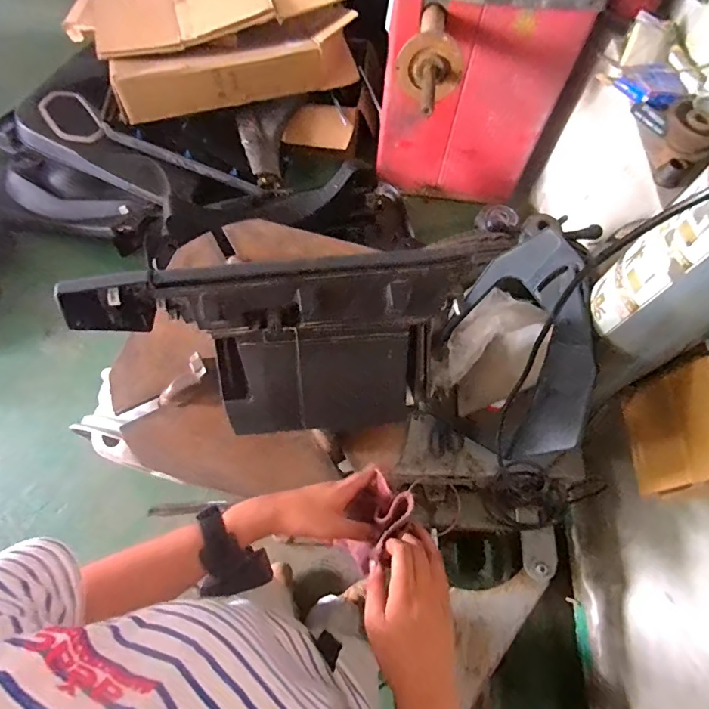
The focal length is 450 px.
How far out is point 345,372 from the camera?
0.647 metres

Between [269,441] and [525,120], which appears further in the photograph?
[525,120]

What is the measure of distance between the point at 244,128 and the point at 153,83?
0.349 meters

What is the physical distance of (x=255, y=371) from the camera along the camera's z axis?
25.29 inches

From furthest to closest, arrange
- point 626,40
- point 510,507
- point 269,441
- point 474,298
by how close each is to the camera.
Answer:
point 626,40
point 510,507
point 474,298
point 269,441

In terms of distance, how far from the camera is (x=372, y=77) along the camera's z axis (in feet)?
6.193

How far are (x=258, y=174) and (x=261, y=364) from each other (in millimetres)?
1227

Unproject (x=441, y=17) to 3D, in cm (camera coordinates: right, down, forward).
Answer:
(25.1, -97.2, 129.3)

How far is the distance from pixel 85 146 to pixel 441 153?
1.293m

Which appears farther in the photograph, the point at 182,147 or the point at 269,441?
the point at 182,147

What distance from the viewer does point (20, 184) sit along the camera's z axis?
1622 millimetres

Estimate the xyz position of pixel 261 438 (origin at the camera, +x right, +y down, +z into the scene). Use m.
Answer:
(-0.160, 0.146, 0.778)

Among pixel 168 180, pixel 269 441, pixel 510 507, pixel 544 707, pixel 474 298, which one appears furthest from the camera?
pixel 168 180

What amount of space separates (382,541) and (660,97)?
4.346ft

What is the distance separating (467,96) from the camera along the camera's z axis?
149.1cm

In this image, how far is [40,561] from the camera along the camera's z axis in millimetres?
315

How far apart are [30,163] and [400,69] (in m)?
1.356

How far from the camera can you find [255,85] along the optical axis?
1.463m

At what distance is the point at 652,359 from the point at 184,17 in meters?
1.673

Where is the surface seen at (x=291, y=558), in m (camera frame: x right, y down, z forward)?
(-0.181, 0.588, 1.291)

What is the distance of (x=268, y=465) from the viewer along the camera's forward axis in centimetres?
77.0

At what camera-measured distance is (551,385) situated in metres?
0.717

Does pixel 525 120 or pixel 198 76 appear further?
pixel 525 120
